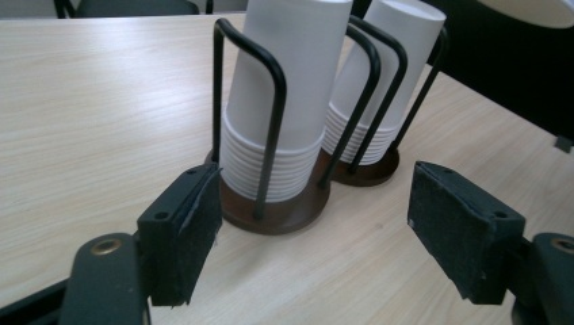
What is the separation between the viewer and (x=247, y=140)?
0.189m

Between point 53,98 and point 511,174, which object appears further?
point 511,174

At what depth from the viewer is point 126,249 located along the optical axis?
0.208ft

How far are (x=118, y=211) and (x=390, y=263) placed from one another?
0.201 metres

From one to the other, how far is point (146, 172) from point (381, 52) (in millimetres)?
202

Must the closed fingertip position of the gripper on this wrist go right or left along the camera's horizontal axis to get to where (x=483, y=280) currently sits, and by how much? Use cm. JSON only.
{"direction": "right", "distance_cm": 3.7}

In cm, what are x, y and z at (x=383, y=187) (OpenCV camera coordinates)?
(9.2, 2.3, 27.9)

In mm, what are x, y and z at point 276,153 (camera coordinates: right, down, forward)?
(-7, -6, 189)

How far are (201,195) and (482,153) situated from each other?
1.265 feet

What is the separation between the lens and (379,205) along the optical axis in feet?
0.858

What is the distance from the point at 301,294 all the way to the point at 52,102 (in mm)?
278

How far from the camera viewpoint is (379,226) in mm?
244

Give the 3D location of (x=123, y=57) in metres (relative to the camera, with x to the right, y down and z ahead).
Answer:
(-0.195, -0.126, 0.348)

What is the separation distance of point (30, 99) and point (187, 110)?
0.447 ft

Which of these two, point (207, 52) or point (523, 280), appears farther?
point (207, 52)

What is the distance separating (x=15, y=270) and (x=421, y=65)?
0.982 feet

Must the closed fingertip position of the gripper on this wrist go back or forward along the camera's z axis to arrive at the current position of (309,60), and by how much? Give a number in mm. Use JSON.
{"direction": "forward", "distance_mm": 42}

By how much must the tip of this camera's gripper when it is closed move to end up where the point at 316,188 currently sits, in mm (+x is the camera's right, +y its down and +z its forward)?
(14, 14, 130)

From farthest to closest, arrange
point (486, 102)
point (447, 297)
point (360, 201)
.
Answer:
1. point (486, 102)
2. point (360, 201)
3. point (447, 297)

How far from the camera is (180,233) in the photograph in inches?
2.72

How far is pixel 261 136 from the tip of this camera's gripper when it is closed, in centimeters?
7.8

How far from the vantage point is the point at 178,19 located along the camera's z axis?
0.459m

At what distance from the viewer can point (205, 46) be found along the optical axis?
41.3cm

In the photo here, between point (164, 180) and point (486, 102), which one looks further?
point (486, 102)

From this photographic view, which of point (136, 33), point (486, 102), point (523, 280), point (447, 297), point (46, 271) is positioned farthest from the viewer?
point (486, 102)

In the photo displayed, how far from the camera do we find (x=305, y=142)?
19.3cm

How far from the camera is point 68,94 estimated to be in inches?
11.09
